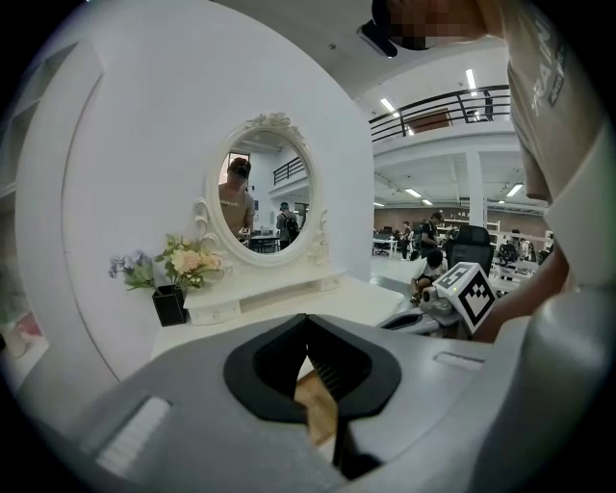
Measured from the camera, point (235, 160) is 20.9 inches away.
From where the picture was taken, point (352, 302) is about 24.3 inches away.
Along the camera's viewing axis, point (259, 293) is 20.0 inches out.
Straight-line distance, point (235, 160) to point (245, 288): 21.0 inches.
The distance from the camera to point (348, 237) is 39.3 inches.
